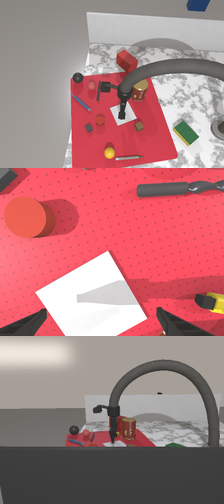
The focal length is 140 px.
Could you estimate how far the cylinder @ x=29, y=218 is from the camera? Tell me briefly.
In camera coordinates, the cylinder @ x=29, y=218 has a depth of 13.4 centimetres.

Tell me the distance from the viewpoint to the tile @ x=92, y=300. Tell me briefly.
The camera sees the tile @ x=92, y=300 at a depth of 16.6 centimetres.

How far apart are the plug @ x=218, y=303 and the tile @ x=92, y=300 in real space, point to point? Tell me briefly.
The distance separating the plug @ x=218, y=303 and the tile @ x=92, y=300 is roughly 14.4 centimetres.

How much more distant from the viewpoint is point x=110, y=328 than point x=172, y=191? Tell me briefly.
The distance from the camera to point x=110, y=328 exceeds that to point x=172, y=191 by 2.6 centimetres.

